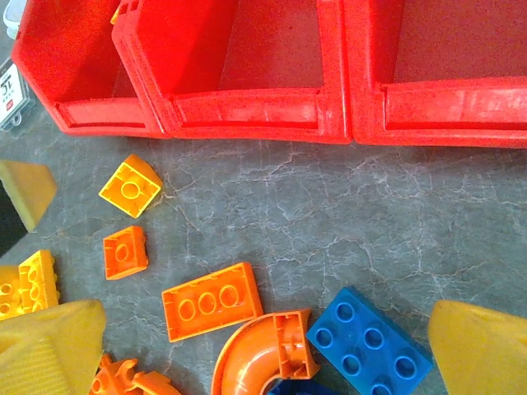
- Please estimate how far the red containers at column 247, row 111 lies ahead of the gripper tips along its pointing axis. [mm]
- About 110 mm.
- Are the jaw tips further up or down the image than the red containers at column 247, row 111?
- Down.
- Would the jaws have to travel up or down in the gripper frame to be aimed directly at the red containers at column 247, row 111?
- Up.
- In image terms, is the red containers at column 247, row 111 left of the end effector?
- Yes
